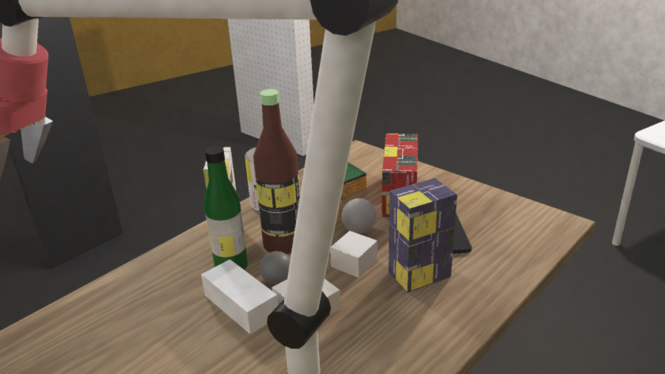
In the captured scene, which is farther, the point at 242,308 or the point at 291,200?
the point at 291,200

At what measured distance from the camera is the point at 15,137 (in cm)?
208.9

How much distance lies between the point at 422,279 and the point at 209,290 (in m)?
0.35

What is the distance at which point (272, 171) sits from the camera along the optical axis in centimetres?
103.8

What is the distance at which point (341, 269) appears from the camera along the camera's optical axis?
42.23 inches

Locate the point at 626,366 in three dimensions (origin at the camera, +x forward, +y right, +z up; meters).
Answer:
(1.824, 0.874, -0.536)

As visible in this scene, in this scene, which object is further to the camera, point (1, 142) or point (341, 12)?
point (1, 142)

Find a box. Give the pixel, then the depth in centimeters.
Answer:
(398, 165), 118.7 centimeters

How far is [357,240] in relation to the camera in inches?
42.46

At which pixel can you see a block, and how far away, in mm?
(239,295), 958 mm

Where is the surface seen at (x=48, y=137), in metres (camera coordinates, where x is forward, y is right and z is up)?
(2.178, -1.010, 0.176)

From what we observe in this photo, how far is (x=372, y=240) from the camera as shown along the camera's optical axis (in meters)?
1.08

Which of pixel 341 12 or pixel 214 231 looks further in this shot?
pixel 214 231

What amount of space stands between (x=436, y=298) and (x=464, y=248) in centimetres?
14.4

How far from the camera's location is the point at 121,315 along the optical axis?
99.4cm

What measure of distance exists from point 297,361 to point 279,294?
226mm

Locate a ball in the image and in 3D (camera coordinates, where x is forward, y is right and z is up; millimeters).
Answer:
(274,267), at (1015, -95, -134)

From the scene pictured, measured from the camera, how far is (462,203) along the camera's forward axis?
1255 mm

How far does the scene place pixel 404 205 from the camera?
94.9cm

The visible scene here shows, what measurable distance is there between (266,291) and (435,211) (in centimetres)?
29.4
